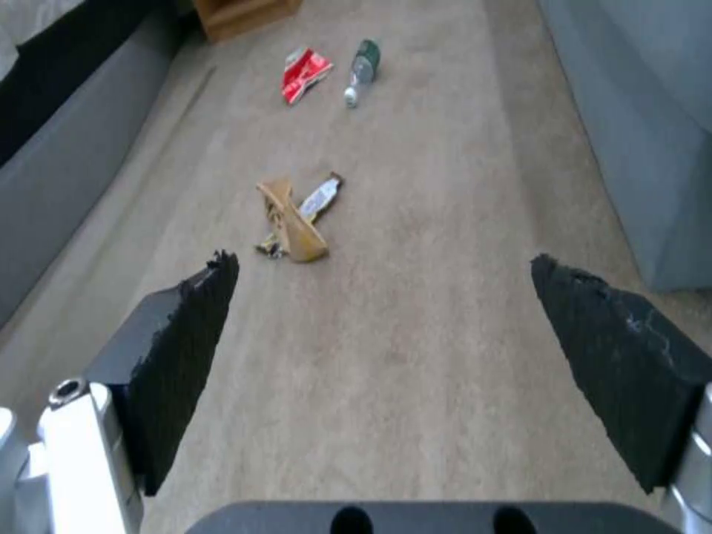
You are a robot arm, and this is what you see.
Measured from the camera, the spot at (223, 110) is 1.131 meters away.
Comparing how far the spot at (287, 114) and the spot at (407, 300) are from the camera, the farther is the spot at (287, 114).
The spot at (615, 178) sits deeper in the scene than the spot at (601, 470), by 0.134 meters.
Comparing how far the spot at (265, 190) and the spot at (678, 460) are from the camera, the nearer is the spot at (678, 460).
